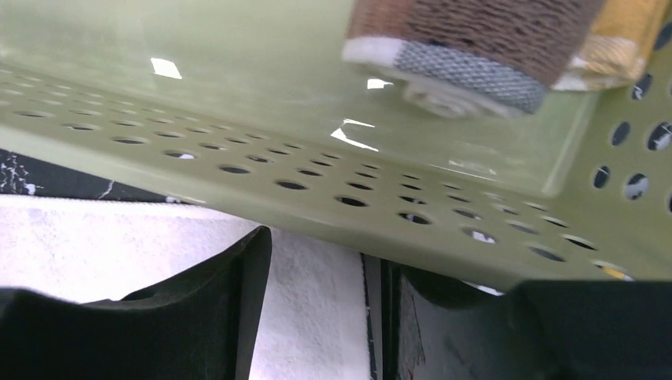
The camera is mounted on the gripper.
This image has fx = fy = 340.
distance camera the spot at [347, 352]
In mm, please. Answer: 169 millimeters
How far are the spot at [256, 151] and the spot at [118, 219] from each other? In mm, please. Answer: 116 millimeters
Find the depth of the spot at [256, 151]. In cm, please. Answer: 10.7 centimeters
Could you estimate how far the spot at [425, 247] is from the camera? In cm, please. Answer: 6.9 centimeters
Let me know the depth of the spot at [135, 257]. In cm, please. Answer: 18.0 centimeters
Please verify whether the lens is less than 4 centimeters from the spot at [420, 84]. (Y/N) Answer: N
